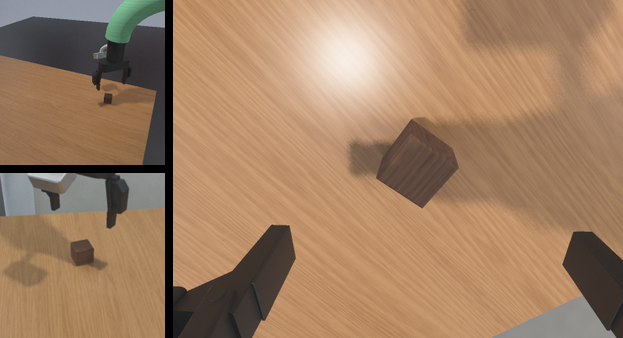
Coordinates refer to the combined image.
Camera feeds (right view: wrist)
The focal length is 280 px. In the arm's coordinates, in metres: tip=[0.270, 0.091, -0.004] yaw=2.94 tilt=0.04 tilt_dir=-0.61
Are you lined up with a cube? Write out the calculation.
Cube: pixel (417, 164)
Spot straight below the gripper: (425, 185)
Offset right in the picture: about -0.005 m
Offset up in the picture: about 0.012 m
Picture right, in the arm's axes = (cos(yaw), sin(yaw)) = (cos(2.94), sin(2.94)) = (-0.980, 0.200)
Picture up, in the arm's axes = (-sin(yaw), cos(yaw)) = (-0.200, -0.980)
Move = offset right * picture right + offset up * picture up = -0.005 * (-0.980, 0.200) + 0.012 * (-0.200, -0.980) = (0.002, -0.013) m
Target = tip + move = (0.270, 0.091) + (0.002, -0.013) = (0.272, 0.078) m
Length of the move = sqrt(0.002^2 + (-0.013)^2) = 0.013 m
Lined up (within 0.02 m)? 0.013 < 0.02, so yes
